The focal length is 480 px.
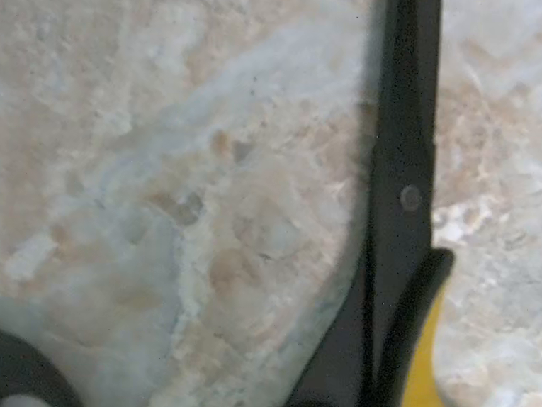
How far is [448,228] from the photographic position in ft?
0.359

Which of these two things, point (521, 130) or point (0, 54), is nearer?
point (0, 54)

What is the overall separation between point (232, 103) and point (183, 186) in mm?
19

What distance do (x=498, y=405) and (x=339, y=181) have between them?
2.42 inches

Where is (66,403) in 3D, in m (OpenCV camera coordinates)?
(-0.039, 0.035, 0.083)

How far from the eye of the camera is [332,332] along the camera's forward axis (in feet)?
0.327

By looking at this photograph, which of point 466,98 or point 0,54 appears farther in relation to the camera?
point 466,98

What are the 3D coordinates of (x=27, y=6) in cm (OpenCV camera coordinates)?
(-4.6, -3.4, 9.0)

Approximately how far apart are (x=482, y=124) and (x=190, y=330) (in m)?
0.076

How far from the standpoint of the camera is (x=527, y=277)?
4.48 inches

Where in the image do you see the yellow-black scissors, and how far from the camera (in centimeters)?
[409,244], 10.0 centimeters

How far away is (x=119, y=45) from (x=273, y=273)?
0.052 meters

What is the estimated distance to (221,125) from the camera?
0.098m

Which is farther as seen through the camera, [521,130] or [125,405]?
[521,130]

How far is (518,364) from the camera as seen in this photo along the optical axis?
4.43 inches

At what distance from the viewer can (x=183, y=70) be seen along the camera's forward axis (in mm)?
96

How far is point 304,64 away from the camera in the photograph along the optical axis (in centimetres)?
10.3

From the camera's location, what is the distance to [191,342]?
9.4cm
